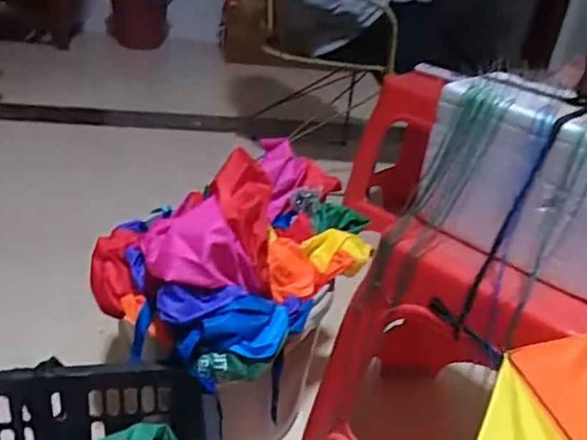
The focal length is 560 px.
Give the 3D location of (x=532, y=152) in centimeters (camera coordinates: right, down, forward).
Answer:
(27.0, -7.6, 63.3)

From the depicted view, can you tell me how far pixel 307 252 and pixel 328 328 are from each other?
1.230 feet

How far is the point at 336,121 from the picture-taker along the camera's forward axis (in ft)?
6.674

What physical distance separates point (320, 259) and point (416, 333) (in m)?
0.293

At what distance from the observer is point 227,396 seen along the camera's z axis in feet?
2.684

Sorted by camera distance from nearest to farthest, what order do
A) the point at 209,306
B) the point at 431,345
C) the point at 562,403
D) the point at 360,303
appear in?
the point at 562,403, the point at 209,306, the point at 360,303, the point at 431,345

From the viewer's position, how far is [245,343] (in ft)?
2.287

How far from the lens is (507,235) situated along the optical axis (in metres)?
0.644

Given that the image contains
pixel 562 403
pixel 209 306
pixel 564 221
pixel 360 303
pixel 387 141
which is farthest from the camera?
pixel 387 141

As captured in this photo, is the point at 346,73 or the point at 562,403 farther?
the point at 346,73

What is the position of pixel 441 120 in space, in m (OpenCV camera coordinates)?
(0.184, -0.124, 0.697)

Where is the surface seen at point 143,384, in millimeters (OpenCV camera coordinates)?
(-196, 215, 732)

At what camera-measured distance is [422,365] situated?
3.785ft

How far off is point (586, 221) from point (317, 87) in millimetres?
1667

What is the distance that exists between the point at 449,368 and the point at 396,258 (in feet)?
1.751

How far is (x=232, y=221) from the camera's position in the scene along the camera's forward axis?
2.367ft

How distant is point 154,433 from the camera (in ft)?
2.545

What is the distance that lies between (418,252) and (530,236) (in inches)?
5.32

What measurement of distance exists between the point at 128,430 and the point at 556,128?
26.04 inches

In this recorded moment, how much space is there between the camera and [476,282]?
2.165ft

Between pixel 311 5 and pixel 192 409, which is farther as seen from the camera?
pixel 311 5

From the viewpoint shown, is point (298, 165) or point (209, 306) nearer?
point (209, 306)

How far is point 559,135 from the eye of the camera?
1.976 ft
